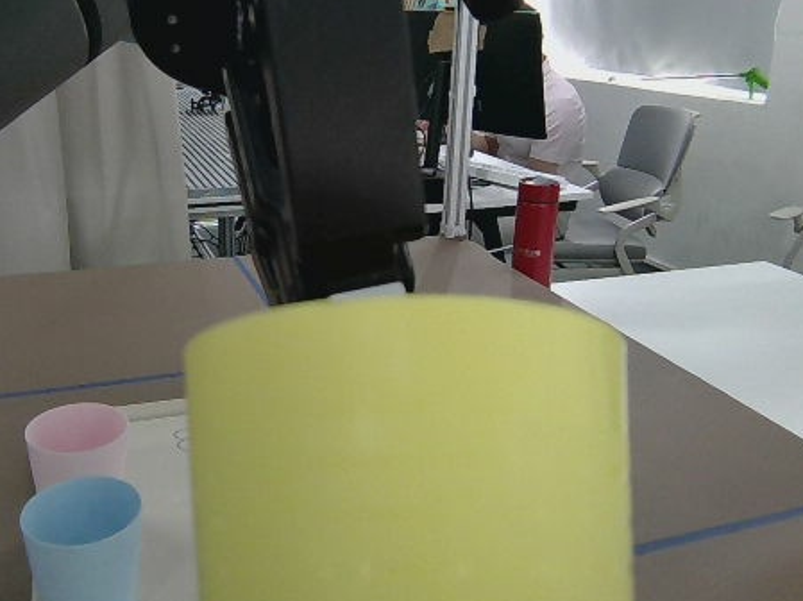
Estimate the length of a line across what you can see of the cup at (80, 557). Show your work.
True size: about 6.7 cm
Edges: (29, 557), (138, 557)
Size in pixels = 138 - 29 = 109 px
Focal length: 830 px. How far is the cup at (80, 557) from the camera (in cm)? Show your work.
Distance = focal length * true size / size in pixels = 830 * 6.7 / 109 = 51.0 cm
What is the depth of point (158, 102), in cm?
178.0
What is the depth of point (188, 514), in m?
0.669
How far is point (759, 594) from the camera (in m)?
0.586
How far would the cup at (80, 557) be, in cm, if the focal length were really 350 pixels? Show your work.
Distance = focal length * true size / size in pixels = 350 * 6.7 / 109 = 21.5 cm
